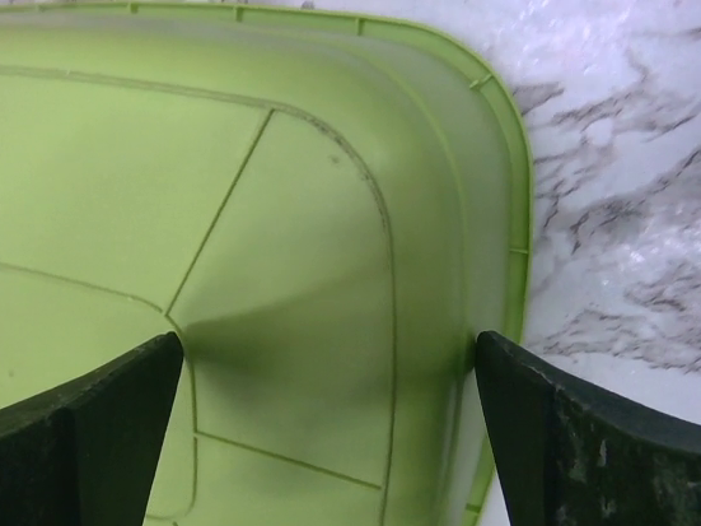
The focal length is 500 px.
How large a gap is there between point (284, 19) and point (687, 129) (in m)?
0.15

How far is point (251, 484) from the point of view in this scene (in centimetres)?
15.0

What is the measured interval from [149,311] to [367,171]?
79 mm

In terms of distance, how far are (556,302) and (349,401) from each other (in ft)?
0.35

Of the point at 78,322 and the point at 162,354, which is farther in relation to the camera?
the point at 78,322

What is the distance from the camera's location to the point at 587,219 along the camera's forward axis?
187 mm

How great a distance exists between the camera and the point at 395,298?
4.76 inches

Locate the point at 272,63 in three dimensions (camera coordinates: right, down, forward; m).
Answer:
(-0.019, -0.048, 0.121)

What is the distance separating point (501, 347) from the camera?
0.13 metres

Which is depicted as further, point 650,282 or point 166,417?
point 650,282

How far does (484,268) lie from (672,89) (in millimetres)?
91

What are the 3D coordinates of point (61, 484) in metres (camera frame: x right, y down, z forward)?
(-0.051, 0.039, 0.086)

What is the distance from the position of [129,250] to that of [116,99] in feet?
0.13

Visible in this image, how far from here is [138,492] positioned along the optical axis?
11.7 centimetres

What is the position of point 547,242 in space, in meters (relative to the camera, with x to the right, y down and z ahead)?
(0.076, -0.008, 0.193)

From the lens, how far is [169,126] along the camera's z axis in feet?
0.42

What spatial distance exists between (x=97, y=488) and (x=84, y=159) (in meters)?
0.09

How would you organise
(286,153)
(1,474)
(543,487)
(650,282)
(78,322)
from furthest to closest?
(650,282) > (78,322) > (286,153) > (543,487) > (1,474)

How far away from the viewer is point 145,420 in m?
0.12

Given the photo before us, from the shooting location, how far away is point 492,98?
185 millimetres

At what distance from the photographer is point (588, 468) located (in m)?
0.08

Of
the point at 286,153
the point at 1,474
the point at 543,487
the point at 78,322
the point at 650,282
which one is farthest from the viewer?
the point at 650,282

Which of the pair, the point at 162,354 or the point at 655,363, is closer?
the point at 162,354
